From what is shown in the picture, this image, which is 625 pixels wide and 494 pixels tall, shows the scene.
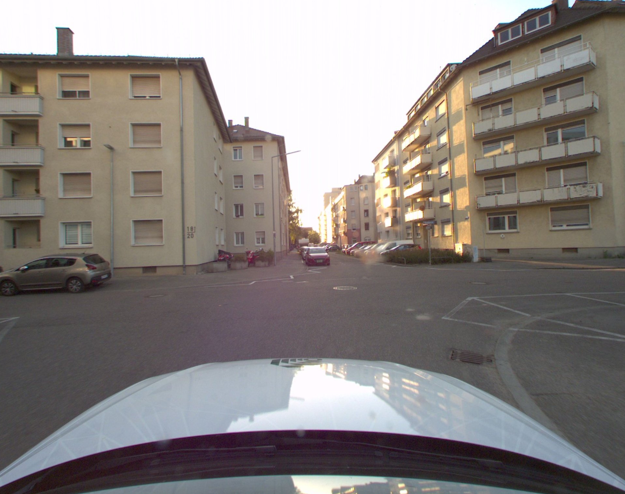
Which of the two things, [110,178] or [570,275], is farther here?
[110,178]

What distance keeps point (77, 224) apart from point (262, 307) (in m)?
15.0

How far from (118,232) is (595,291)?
20.4 m

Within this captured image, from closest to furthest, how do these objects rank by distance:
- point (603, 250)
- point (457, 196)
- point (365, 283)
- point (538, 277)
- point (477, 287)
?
point (477, 287) → point (365, 283) → point (538, 277) → point (603, 250) → point (457, 196)

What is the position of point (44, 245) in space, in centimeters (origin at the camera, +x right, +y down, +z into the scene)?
(-1483, -6, 1637)

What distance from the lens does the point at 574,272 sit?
14942mm

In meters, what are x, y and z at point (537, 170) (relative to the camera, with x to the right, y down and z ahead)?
(15.96, -5.48, 23.60)

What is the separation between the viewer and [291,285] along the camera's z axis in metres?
12.8

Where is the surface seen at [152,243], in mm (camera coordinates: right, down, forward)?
(-9194, -203, 17406)

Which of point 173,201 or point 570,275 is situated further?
point 173,201

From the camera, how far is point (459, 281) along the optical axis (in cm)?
1196

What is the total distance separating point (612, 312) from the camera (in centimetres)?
668

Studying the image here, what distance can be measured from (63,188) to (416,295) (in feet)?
62.8

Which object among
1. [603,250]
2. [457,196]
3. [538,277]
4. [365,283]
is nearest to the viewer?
[365,283]

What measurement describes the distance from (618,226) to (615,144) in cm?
519

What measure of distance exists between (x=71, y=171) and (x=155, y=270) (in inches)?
279

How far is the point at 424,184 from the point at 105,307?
30.7 meters

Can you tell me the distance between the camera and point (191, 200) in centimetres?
1747

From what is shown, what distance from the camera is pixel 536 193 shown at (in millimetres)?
22708

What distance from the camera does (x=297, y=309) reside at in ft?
24.7

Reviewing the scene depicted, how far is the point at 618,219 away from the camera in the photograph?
21.2 meters

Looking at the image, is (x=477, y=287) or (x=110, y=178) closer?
(x=477, y=287)

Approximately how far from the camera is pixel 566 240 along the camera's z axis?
22.8 m
